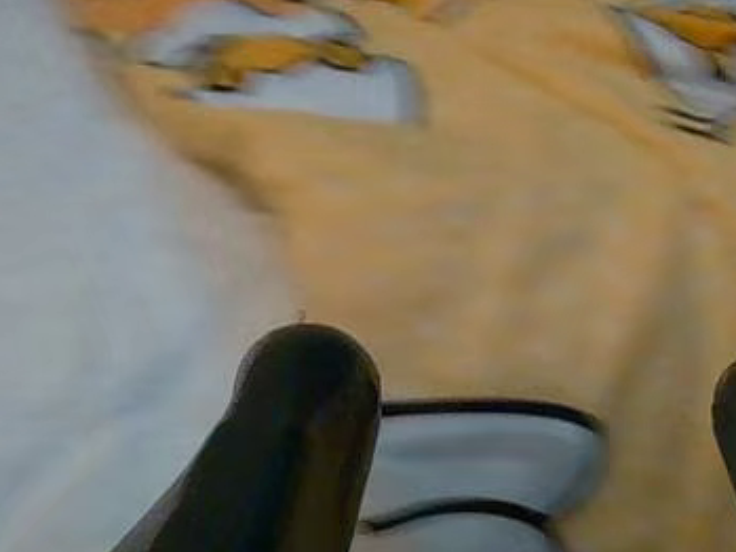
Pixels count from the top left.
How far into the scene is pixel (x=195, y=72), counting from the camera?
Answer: 52.7 centimeters
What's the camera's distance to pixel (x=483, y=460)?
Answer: 32.0 centimeters
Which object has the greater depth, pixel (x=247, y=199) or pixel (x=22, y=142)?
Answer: Pixel (x=22, y=142)
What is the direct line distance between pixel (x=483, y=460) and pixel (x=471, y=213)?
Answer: 10.8 centimeters
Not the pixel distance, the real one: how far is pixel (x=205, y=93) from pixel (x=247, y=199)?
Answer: 10.3 centimeters
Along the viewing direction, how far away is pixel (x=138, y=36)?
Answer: 59.4 centimeters
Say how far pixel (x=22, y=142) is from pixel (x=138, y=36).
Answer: 12.7 centimeters
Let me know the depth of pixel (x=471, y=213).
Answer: 36.9 centimeters
